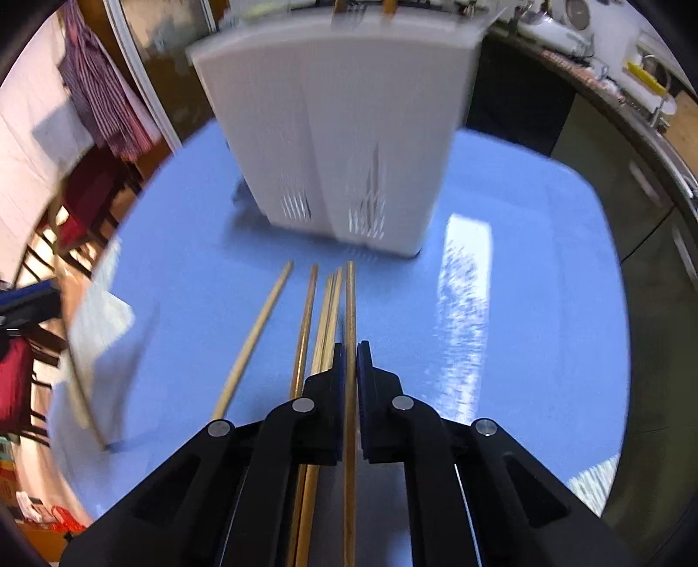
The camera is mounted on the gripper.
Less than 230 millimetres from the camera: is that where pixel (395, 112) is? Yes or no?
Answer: yes
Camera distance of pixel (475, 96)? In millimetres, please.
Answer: Around 929 millimetres.
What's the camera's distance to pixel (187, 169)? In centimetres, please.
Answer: Estimated at 29.1 centimetres.
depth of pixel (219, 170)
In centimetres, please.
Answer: That's 27.6 centimetres.
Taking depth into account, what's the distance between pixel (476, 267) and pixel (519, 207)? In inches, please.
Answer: My estimate is 3.8 inches.
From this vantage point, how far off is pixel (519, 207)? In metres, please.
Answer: That's 0.218 metres.
